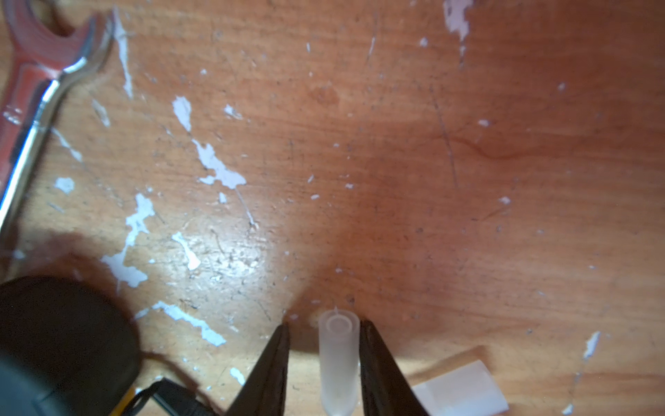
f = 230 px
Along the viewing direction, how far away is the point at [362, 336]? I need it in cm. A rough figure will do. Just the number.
9

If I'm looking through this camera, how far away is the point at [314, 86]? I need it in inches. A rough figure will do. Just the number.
3

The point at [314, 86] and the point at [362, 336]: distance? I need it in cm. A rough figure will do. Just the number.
9

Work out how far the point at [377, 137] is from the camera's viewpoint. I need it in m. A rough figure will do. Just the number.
0.08

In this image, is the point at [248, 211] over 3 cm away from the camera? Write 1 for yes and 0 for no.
1

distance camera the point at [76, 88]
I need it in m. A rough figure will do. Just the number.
0.08

